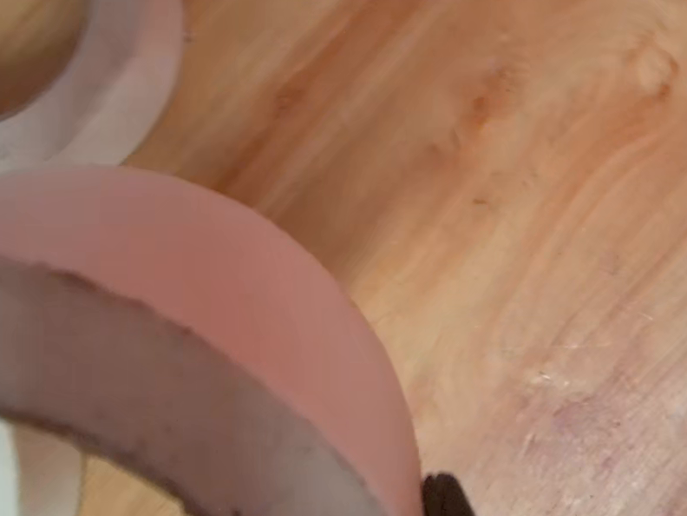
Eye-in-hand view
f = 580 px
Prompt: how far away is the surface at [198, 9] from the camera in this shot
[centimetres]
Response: 21.7

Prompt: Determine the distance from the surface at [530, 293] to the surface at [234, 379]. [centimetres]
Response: 16.6

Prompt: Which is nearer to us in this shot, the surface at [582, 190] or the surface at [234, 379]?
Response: surface at [234, 379]

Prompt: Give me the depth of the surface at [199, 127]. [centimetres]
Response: 21.7

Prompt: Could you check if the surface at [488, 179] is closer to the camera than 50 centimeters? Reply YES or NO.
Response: YES

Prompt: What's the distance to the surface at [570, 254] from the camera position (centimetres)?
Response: 20.6

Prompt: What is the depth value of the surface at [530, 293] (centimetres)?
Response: 20.7

